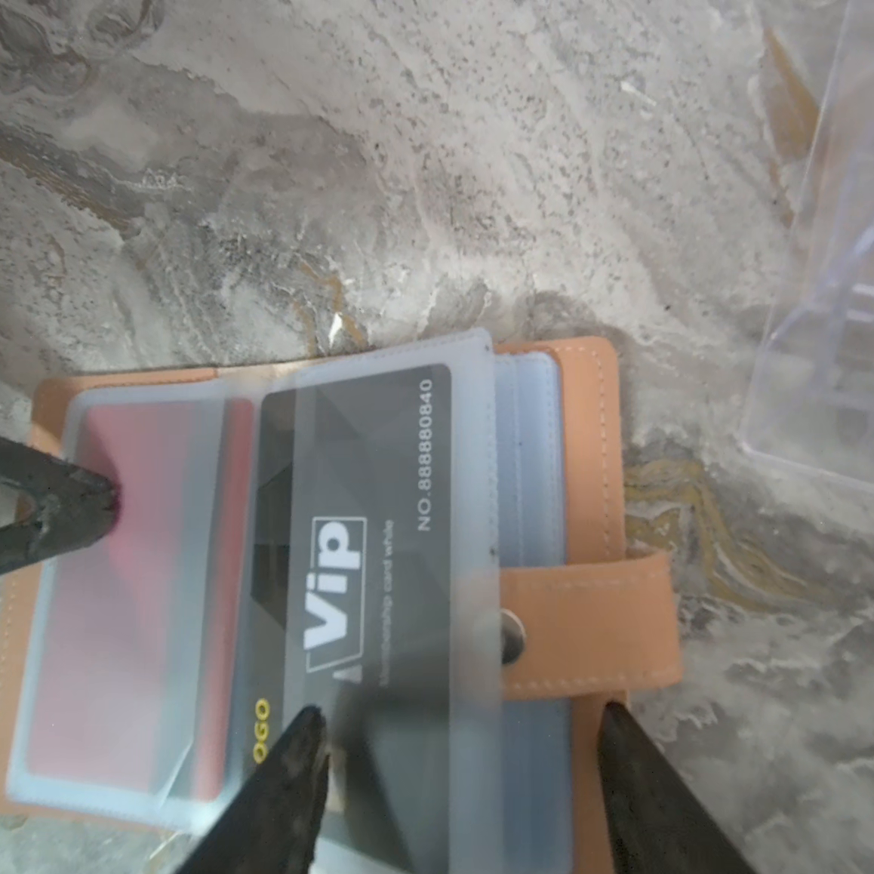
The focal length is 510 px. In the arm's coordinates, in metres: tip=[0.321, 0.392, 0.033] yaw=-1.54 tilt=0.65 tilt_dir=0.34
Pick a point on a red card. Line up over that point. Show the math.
Red card: pixel (138, 589)
Spot straight below the gripper: (469, 735)
Gap right in the image ≈ -0.085 m
Gap up in the image ≈ 0.022 m
Image right, in the arm's axes = (cos(yaw), sin(yaw)) = (cos(-1.54), sin(-1.54)) = (0.031, -1.000)
Image up, in the arm's axes = (-sin(yaw), cos(yaw)) = (1.000, 0.031)
Move = gap right * image right + gap up * image up = -0.085 * (0.031, -1.000) + 0.022 * (1.000, 0.031) = (0.019, 0.086) m
Target = tip + move = (0.321, 0.392) + (0.019, 0.086) = (0.340, 0.478) m
Distance to move = sqrt(0.019^2 + 0.086^2) = 0.088 m
Lined up to begin with (within 0.02 m)? 0.088 >= 0.02, so no
